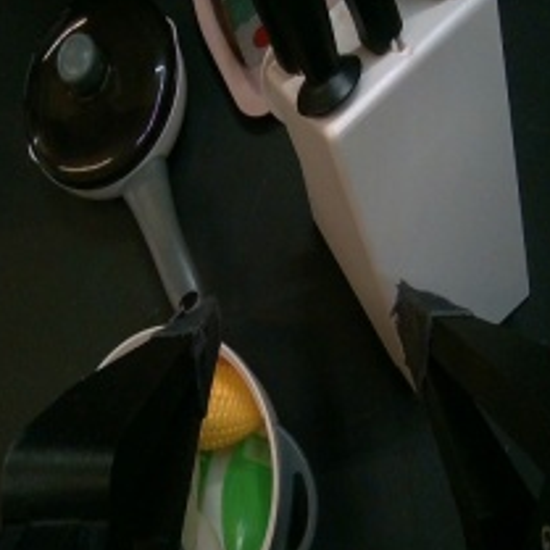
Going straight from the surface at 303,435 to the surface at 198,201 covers 143 millimeters.
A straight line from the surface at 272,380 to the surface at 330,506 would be 65 millimeters long.
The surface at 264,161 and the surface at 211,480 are 162 millimeters apart.
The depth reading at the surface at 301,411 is 254 millimeters.
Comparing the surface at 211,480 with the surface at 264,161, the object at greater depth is the surface at 264,161.
